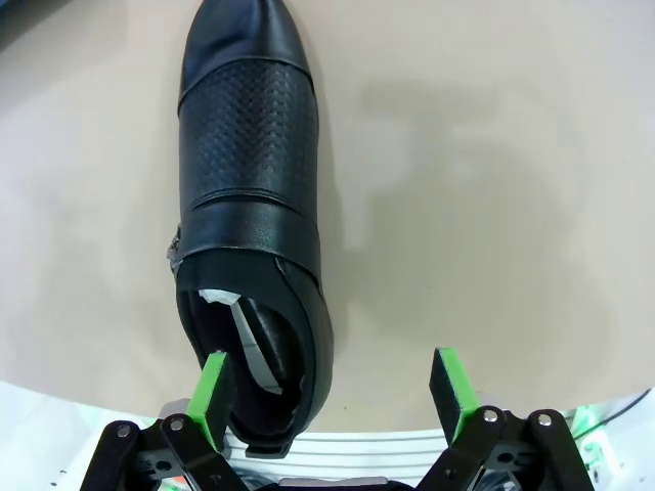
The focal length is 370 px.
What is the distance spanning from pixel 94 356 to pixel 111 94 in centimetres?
24.9

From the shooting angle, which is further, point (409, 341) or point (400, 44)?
point (409, 341)

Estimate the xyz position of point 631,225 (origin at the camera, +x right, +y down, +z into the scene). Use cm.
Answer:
(22.1, -2.0, 20.4)

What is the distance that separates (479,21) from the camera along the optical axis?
0.593 feet

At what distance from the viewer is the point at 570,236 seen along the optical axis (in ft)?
0.704

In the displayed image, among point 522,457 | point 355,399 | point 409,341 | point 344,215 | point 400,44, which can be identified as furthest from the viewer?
point 355,399

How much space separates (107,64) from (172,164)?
0.099m

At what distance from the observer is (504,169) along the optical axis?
208mm

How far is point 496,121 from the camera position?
0.200m

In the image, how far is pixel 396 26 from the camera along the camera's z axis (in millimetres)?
190

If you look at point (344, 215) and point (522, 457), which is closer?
point (522, 457)

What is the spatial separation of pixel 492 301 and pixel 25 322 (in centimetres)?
47.2

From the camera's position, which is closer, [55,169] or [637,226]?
[637,226]

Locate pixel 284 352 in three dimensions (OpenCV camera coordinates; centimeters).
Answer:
(-2.1, 4.8, 17.4)

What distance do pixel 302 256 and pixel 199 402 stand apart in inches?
3.11

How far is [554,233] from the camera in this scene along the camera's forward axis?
0.216m

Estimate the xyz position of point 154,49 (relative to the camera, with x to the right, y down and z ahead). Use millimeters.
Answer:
(-121, -141, 211)

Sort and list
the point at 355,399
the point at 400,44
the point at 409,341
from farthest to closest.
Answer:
the point at 355,399, the point at 409,341, the point at 400,44

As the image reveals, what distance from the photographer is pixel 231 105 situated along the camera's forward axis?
170mm

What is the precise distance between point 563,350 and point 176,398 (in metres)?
0.337

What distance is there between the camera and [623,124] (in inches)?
7.21

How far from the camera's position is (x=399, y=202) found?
0.738 feet

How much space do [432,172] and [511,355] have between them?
0.150 m
